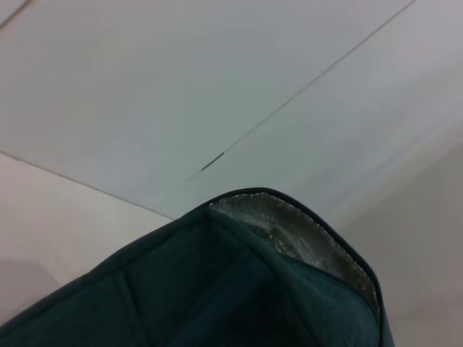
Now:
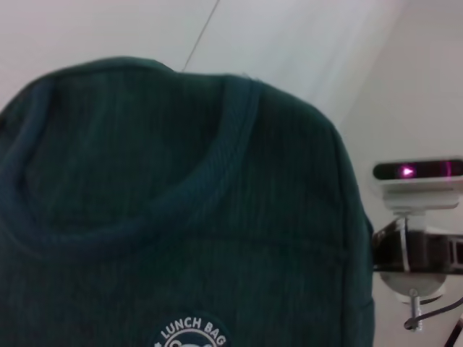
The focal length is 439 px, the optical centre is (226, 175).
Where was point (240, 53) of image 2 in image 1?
[351, 98]
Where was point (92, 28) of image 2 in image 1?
[232, 32]
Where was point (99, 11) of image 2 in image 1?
[246, 18]
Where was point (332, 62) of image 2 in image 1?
[426, 132]
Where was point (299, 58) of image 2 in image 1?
[399, 119]
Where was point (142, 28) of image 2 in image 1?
[276, 47]
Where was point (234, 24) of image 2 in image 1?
[362, 69]
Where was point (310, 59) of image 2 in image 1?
[409, 123]
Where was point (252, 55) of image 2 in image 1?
[361, 103]
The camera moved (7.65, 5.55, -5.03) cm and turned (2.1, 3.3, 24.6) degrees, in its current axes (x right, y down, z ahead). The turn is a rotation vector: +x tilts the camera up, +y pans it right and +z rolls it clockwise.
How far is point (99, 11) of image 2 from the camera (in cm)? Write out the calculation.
Same point in image 1: (246, 18)
Lens distortion: small
With the camera's turn undone = (246, 18) rotated by (-2.1, -3.3, -24.6) degrees = (158, 46)
Parallax in x = 158 - 99 = 59 px
Pixels from centre = 158 - 226 = -68 px
Depth = (focal length · move right - pixels from centre · move ahead) / parallax = (439 · 7.65 - (-68) · (-5.03)) / 59 = (3358.35 - 342.04) / 59 = 3016.31 / 59 = 51.1 cm
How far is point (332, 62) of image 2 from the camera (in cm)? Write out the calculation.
Same point in image 1: (426, 132)
Lens distortion: small
With the camera's turn undone = (426, 132) rotated by (-2.1, -3.3, -24.6) degrees = (364, 77)
Parallax in x = 364 - 332 = 32 px
Pixels from centre = 364 - 226 = 138 px
Depth = (focal length · move right - pixels from centre · move ahead) / parallax = (439 · 7.65 - 138 · (-5.03)) / 32 = (3358.35 - (-694.14)) / 32 = 4052.49 / 32 = 126.6 cm
